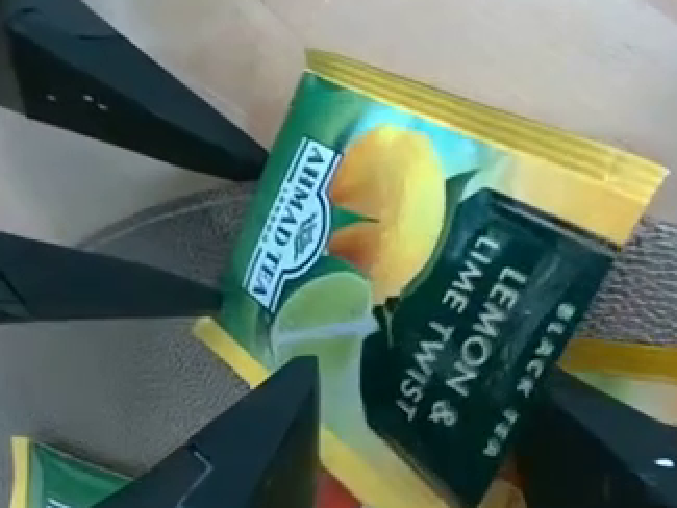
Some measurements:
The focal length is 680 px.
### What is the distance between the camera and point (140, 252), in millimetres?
About 164 mm.

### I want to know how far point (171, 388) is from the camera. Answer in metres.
The depth is 0.154 m.

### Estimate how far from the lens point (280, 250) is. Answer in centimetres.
Roughly 13.3 cm.

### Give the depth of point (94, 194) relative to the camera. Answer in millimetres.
About 174 mm.

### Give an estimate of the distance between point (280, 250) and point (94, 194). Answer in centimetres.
approx 6.7 cm

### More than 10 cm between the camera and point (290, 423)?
no

